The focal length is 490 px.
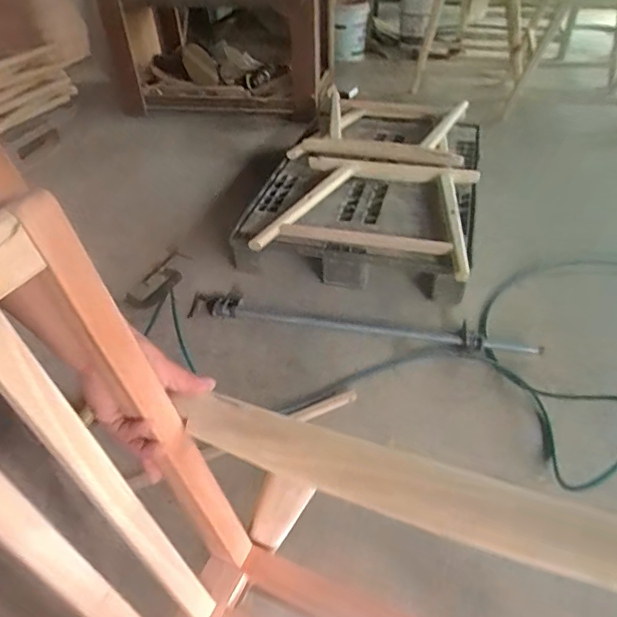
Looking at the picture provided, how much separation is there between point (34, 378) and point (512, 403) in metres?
1.140

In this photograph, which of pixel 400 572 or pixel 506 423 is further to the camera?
pixel 506 423

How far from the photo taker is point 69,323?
0.430 metres

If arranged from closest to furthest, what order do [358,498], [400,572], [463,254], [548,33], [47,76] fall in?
[358,498], [400,572], [463,254], [548,33], [47,76]

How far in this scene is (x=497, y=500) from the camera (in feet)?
1.456

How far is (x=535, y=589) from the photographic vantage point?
88.8 cm

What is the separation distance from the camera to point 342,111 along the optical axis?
2105 millimetres

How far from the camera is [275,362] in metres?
1.387

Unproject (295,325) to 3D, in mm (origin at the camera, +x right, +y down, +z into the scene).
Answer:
(-40, 51, 1484)

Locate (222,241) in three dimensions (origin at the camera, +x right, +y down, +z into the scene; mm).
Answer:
(-298, -230, 1701)

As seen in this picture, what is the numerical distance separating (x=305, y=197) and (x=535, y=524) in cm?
135.4

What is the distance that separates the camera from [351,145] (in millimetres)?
1823

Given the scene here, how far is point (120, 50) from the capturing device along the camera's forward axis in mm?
2390

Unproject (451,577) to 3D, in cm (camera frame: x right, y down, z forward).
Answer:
(27.4, 51.6, 94.3)

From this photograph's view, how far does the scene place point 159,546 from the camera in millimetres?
522

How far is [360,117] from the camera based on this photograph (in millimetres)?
2074

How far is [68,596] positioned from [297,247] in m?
1.239

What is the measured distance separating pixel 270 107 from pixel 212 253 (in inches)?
39.83

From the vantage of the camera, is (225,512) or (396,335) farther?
(396,335)

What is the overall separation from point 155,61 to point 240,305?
1.729 metres

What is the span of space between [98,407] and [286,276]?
1151mm

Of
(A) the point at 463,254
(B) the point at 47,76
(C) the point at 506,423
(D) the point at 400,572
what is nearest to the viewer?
(D) the point at 400,572

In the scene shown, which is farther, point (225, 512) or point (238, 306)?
point (238, 306)
